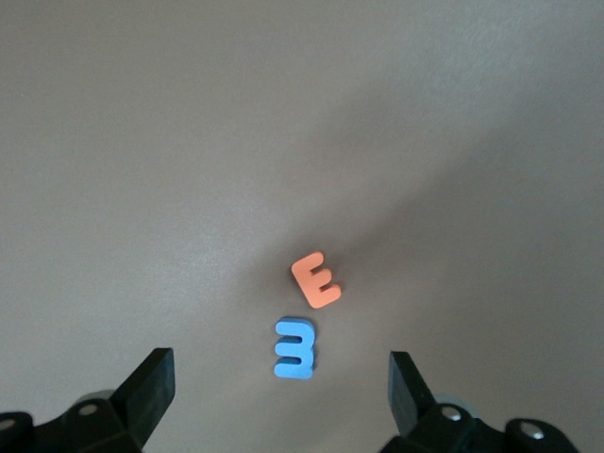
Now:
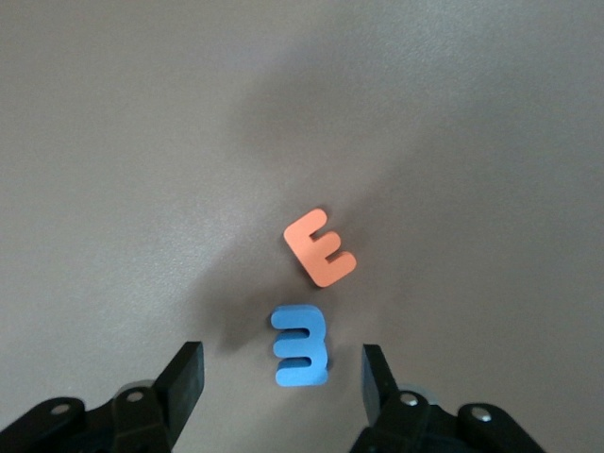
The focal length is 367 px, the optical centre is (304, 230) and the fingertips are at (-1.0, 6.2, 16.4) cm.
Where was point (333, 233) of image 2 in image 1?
[327, 270]
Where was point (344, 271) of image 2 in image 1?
[332, 298]
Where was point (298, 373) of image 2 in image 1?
[291, 368]
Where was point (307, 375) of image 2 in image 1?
[297, 370]
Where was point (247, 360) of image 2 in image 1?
[255, 355]
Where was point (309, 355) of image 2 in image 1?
[300, 356]
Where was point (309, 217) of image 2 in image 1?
[311, 257]
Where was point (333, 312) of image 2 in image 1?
[321, 327]
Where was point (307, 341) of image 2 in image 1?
[299, 345]
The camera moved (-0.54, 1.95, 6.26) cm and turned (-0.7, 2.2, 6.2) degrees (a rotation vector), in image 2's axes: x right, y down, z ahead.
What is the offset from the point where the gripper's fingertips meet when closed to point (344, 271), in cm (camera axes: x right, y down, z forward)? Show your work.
In image 1: (332, 298)
Lens distortion: small
With the camera's turn undone = (332, 298) rotated by (0.7, -2.2, -6.2) degrees = (325, 291)
Disparity in y = 291 - 271 = 20 px
Pixels from centre = 291 - 230 = 61 px
Depth = (focal length × move down - pixels from centre × move ahead) / disparity = (367 × 1.95 - 61 × 6.26) / 20 = (715.65 - 381.86) / 20 = 333.79 / 20 = 16.7 cm
Right of the camera = (x - centre x) × depth / focal length = (344 - 304) × 16.7 / 367 = 1.8 cm
Down from the camera = (y - centre y) × depth / focal length = (271 - 230) × 16.7 / 367 = 1.9 cm
Offset = (right, down, depth) - fingertips = (1.8, 1.9, 16.7) - (-1.0, 6.2, 16.4) = (2.8, -4.3, 0.3) cm
Between the fingers? no
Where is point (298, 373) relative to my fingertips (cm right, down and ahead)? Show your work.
In image 1: (291, 368)
Lens distortion: small
With the camera's turn undone = (291, 368) rotated by (0.7, -2.2, -6.2) degrees = (292, 364)
Disparity in y = 364 - 373 = -9 px, too small to triangulate
Depth by eye ≈ 16.8 cm
Right of the camera = (x - centre x) × depth / focal length = (298 - 304) × 16.8 / 367 = -0.3 cm
Down from the camera = (y - centre y) × depth / focal length = (373 - 230) × 16.8 / 367 = 6.5 cm
Offset = (right, down, depth) - fingertips = (-0.3, 6.5, 16.8) - (-1.0, 6.2, 16.4) = (0.7, 0.3, 0.4) cm
Between the fingers? yes
